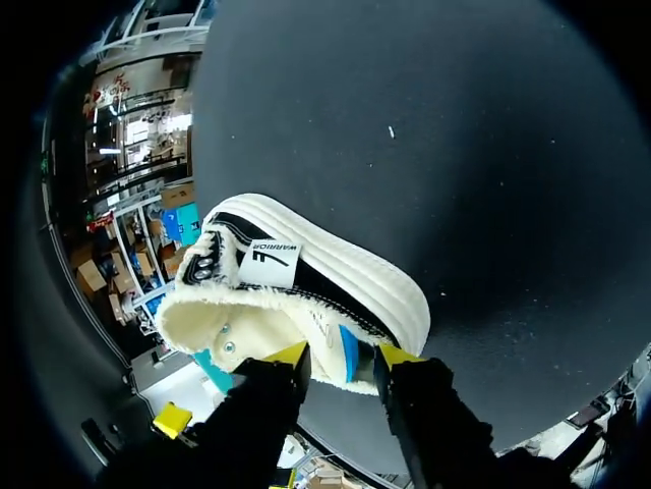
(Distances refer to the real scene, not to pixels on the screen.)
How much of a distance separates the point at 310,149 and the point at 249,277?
9.4 centimetres

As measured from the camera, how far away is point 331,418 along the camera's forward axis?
1.079 ft

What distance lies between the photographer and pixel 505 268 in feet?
0.267

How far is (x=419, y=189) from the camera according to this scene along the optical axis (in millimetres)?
98

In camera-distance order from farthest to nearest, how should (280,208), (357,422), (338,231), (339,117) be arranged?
(357,422), (280,208), (338,231), (339,117)

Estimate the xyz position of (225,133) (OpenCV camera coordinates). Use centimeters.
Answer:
(-14.7, -16.2, 21.2)

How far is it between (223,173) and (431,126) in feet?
0.895

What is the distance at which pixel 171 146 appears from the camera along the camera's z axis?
8.081 ft

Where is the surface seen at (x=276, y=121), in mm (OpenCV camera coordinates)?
(-52, -114, 146)

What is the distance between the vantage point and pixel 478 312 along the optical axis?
0.098 meters

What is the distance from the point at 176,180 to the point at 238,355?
2719 millimetres

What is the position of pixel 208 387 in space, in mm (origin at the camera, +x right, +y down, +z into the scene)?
(-1972, 1919, 2343)

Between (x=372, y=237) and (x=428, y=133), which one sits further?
(x=372, y=237)

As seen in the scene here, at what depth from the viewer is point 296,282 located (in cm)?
11.3

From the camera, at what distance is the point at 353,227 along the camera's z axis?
0.136 m

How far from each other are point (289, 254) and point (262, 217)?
5.2 centimetres

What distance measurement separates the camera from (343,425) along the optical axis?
306 millimetres

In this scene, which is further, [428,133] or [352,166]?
[352,166]

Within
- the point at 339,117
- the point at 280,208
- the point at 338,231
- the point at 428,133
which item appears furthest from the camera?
the point at 280,208

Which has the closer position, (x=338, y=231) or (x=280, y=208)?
(x=338, y=231)

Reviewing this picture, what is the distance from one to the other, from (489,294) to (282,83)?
0.675ft

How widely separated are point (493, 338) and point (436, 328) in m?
0.038

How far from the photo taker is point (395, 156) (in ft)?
0.326
